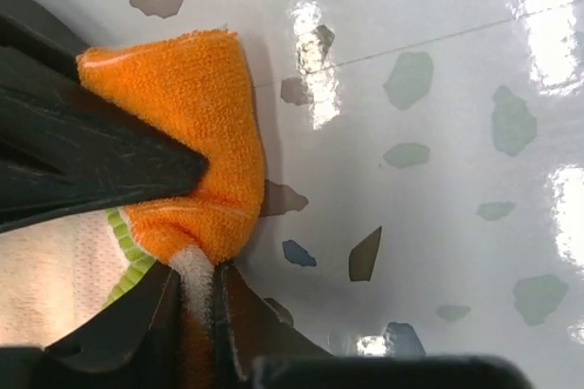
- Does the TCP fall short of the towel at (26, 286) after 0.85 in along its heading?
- no
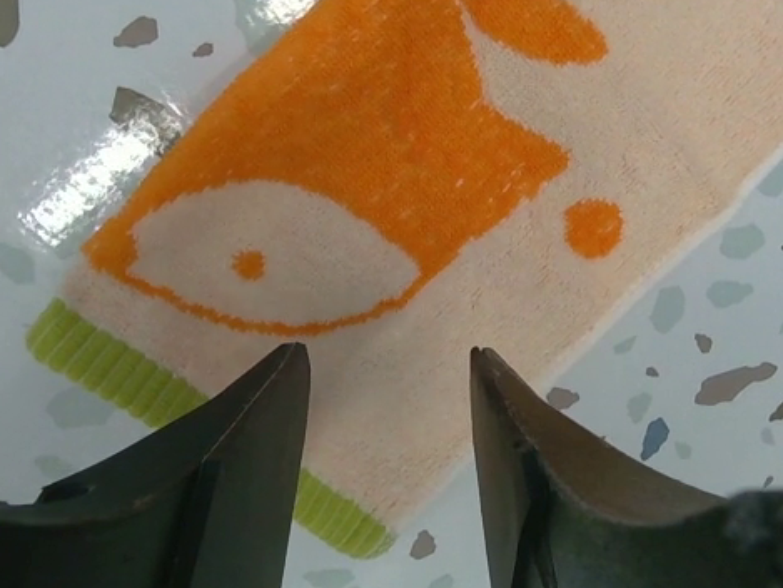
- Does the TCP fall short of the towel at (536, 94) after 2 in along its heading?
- yes
